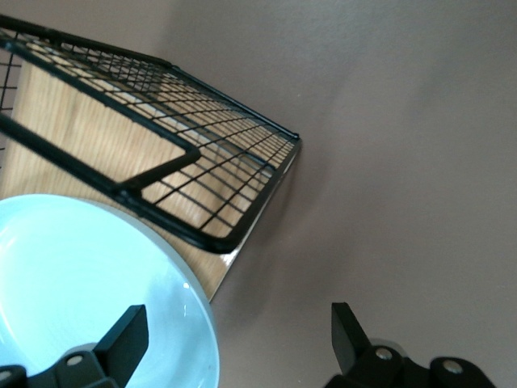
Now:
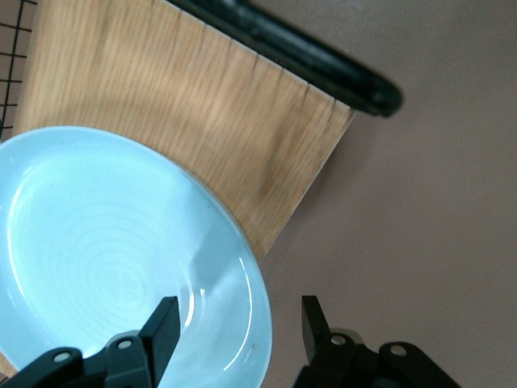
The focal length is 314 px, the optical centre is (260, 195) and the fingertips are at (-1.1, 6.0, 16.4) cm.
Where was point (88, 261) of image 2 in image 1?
[66, 298]
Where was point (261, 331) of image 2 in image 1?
[213, 356]
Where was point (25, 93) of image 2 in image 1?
[7, 159]
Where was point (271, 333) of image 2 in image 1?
[218, 357]
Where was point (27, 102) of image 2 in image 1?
[9, 166]
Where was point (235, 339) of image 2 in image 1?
[193, 362]
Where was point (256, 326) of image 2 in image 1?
[209, 352]
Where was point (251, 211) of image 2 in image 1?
[201, 258]
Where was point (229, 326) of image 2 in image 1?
[188, 351]
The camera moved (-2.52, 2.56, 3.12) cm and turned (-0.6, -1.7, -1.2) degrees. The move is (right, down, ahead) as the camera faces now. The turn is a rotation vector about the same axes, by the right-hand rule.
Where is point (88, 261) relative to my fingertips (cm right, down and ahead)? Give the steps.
Same point in image 1: (66, 298)
Lens distortion: small
With the camera's turn undone = (66, 298) rotated by (0.6, 1.7, 1.2) degrees = (77, 289)
Shift in y = 289 − 261 = 28 px
Pixels from centre = 289 − 195 = 94 px
Depth = (focal length × move down − pixels from centre × move ahead) ÷ shift = (314 × 2.56 − 94 × 3.12) ÷ 28 = (803.84 − 293.28) ÷ 28 = 510.56 ÷ 28 = 18.2 cm
Right of the camera ≈ -10.1 cm
Down from the camera ≈ 3.9 cm
Offset = (right, down, depth) − fingertips = (-10.1, 3.9, 18.2) − (-1.1, 6.0, 16.4) = (-9.0, -2.1, 1.8) cm
If I closed now, would that point be between the fingertips? no
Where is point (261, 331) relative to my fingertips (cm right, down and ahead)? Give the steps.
Same point in image 1: (213, 356)
Lens distortion: small
With the camera's turn undone = (213, 356) rotated by (0.6, 1.7, 1.2) degrees = (219, 350)
Shift in x = 219 − 261 = -42 px
Pixels from centre = 219 − 260 = -41 px
Depth = (focal length × move right − pixels from centre × move ahead) ÷ shift = (314 × (-2.52) − (-41) × 3.12) ÷ (-42) = (-791.28 − (-127.92)) ÷ (-42) = -663.36 ÷ (-42) = 15.8 cm
Right of the camera = (x − centre x) × depth ÷ focal length = (261 − 260) × 15.8 ÷ 314 = 0.1 cm
Down from the camera = (y − centre y) × depth ÷ focal length = (331 − 195) × 15.8 ÷ 314 = 6.8 cm
Offset = (right, down, depth) − fingertips = (0.1, 6.8, 15.8) − (-1.1, 6.0, 16.4) = (1.2, 0.8, -0.6) cm
If I closed now, would that point be between the fingertips? yes
